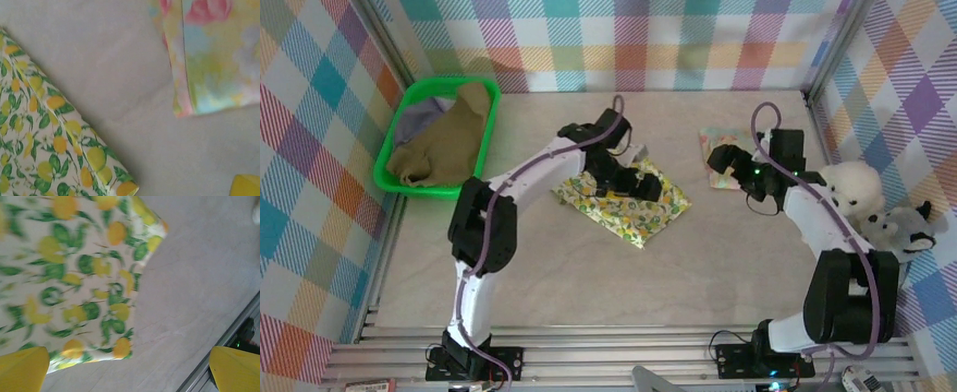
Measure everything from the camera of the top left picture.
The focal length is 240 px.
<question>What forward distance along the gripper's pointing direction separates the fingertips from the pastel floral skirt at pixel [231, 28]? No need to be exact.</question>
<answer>Still 4 inches.</answer>
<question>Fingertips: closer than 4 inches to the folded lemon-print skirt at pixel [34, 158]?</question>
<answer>No</answer>
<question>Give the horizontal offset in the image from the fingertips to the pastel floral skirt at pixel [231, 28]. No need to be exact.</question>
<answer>4 inches right, more or less.</answer>
